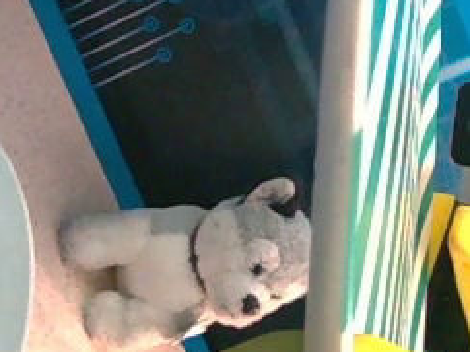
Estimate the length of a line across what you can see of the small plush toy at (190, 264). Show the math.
Real span ≈ 11.2 cm
Opposite edges: (179, 207), (203, 329)
Span in pixels = √((203 - 179)² + (329 - 207)²) = 124 px
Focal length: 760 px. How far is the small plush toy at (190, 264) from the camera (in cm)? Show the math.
Depth = focal length · real span / span in pixels = 760 · 11.2 / 124 = 68.6 cm
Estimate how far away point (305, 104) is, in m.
0.819
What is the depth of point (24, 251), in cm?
29.1
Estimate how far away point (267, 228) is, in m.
0.649
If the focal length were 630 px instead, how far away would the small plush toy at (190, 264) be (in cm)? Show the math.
Depth = focal length · real span / span in pixels = 630 · 11.2 / 124 = 56.9 cm
